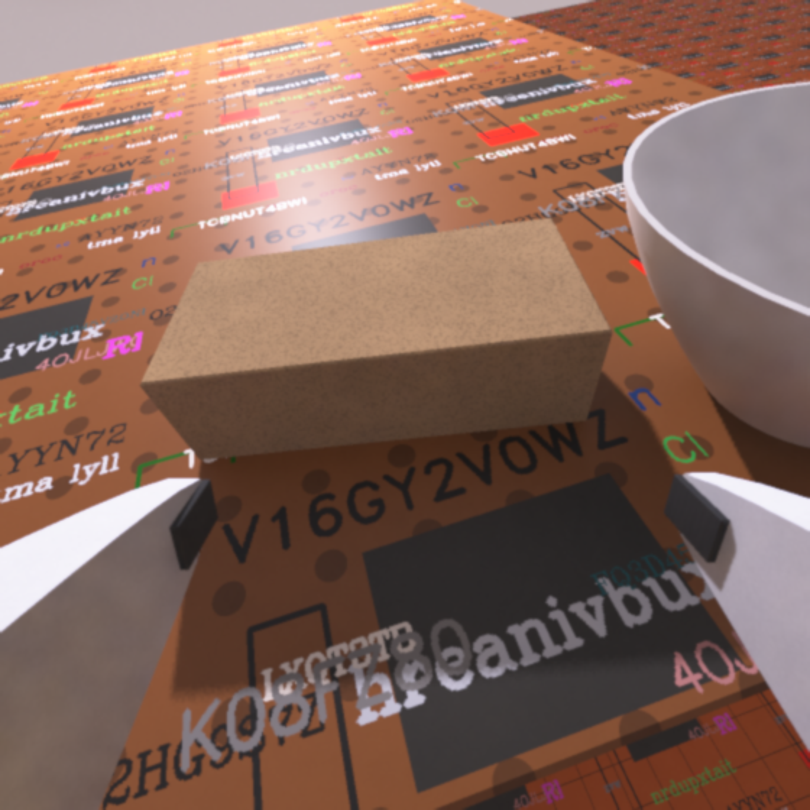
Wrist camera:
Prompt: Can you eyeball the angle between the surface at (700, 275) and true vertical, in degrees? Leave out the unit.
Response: 18

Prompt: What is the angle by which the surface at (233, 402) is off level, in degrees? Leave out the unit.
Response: 90

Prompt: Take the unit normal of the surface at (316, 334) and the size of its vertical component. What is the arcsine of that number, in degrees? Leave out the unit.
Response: 90

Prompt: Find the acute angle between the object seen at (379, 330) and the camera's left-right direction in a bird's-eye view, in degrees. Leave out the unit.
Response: 2

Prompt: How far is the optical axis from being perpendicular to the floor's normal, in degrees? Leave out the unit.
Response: 49

